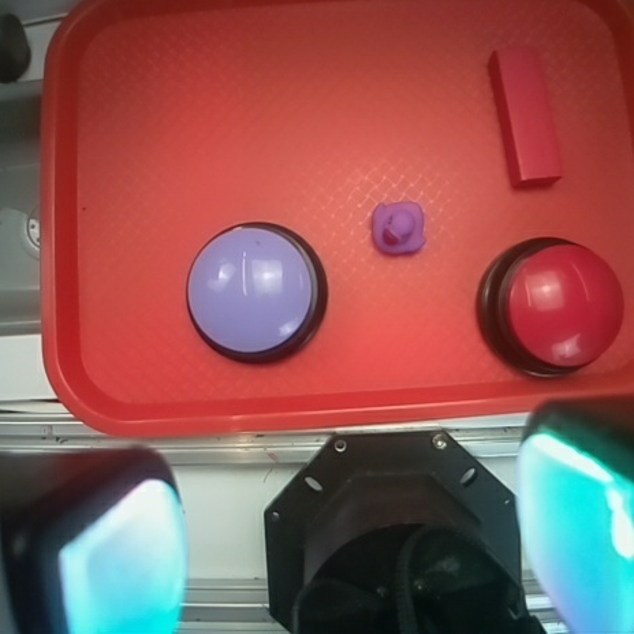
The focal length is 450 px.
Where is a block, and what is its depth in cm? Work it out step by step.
Pixel: (525, 118)
Edges: (501, 121), (550, 111)
Size in the image = sqrt((550 - 501)^2 + (121 - 111)^2) = 50 px
Real size: about 3.3 cm
Distance from the camera = focal length * real size / size in the image = 450 * 3.3 / 50 = 29.7 cm
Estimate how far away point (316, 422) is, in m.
0.278
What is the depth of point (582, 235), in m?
0.295
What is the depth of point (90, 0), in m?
0.283
